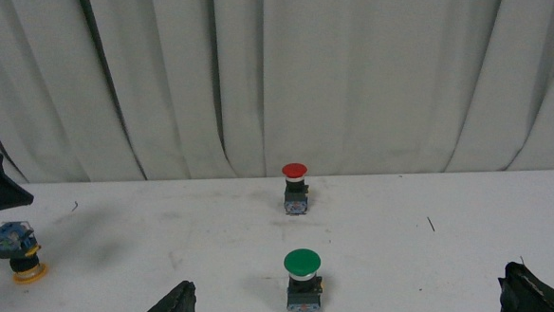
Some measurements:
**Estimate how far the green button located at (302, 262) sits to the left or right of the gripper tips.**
Estimate: 11 mm left.

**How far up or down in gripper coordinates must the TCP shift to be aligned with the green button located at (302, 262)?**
It's 178 mm down.

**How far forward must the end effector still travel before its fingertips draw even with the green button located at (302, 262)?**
Looks like 223 mm.

